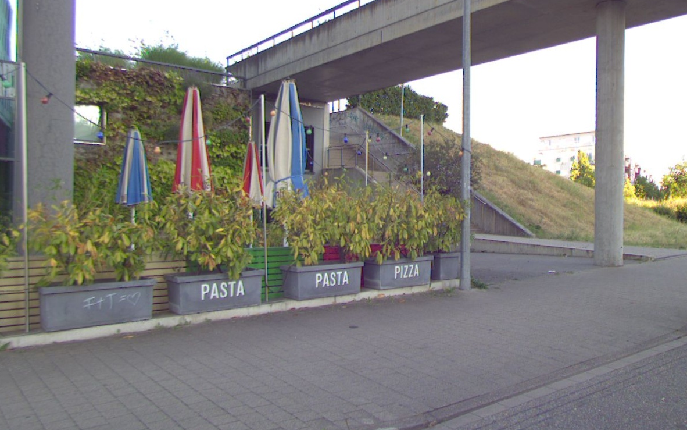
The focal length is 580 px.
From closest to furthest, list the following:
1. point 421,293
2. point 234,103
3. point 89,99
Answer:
1. point 421,293
2. point 89,99
3. point 234,103

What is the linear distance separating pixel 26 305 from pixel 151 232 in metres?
1.30

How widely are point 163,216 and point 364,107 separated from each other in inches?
865

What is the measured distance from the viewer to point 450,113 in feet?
103

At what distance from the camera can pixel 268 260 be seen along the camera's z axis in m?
7.76

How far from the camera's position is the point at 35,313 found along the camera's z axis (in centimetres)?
620

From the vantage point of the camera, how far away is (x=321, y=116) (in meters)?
24.1

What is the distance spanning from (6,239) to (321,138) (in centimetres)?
1888

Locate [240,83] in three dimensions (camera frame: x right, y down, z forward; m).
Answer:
(-3.91, -4.91, 22.87)

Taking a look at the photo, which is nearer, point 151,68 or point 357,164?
point 151,68

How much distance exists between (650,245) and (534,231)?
14.3 ft

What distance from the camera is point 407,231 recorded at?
8.05 m

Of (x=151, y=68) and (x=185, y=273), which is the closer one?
(x=185, y=273)

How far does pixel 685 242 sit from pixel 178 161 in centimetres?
1377

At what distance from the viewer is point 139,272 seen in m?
6.52

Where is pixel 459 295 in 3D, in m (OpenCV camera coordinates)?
(1.68, 1.11, 8.18)

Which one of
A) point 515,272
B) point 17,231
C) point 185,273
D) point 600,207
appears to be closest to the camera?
point 17,231

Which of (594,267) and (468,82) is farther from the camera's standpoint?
(594,267)

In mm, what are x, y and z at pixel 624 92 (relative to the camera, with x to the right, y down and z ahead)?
(5989, -2510, 11674)

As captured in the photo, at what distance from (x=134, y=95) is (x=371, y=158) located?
10.8m

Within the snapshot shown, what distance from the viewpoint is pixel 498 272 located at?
34.9 ft

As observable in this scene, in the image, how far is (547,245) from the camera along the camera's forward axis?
15.1 m

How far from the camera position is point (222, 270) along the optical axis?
6.95 meters
